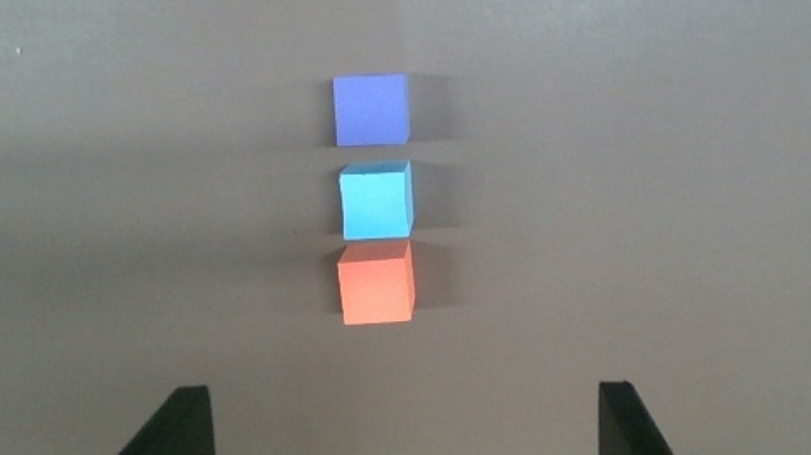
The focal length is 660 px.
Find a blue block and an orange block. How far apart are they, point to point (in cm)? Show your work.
Blue block: pixel (375, 188), depth: about 57.8 cm
Orange block: pixel (375, 271), depth: about 59.3 cm
Difference across the image: about 7.6 cm
Depth difference = 59.3 - 57.8 = 1.5 cm
Total distance = sqrt(difference across the image^2 + depth difference^2) = sqrt(7.6^2 + 1.5^2) = 7.7 cm
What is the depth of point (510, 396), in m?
0.680
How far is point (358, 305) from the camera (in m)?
0.598
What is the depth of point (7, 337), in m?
0.677
